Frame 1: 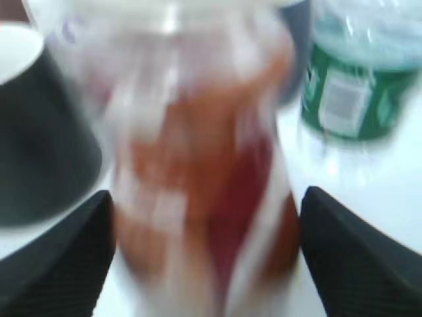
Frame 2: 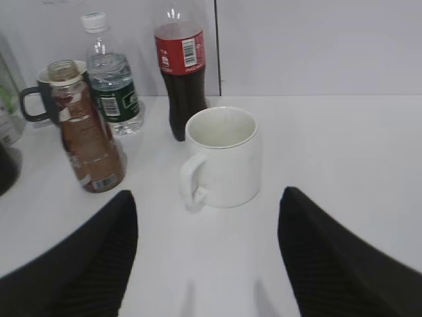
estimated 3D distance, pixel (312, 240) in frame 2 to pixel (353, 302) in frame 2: 23 mm
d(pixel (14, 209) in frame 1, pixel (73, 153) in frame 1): 41 mm
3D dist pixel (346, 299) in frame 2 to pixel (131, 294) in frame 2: 236 mm
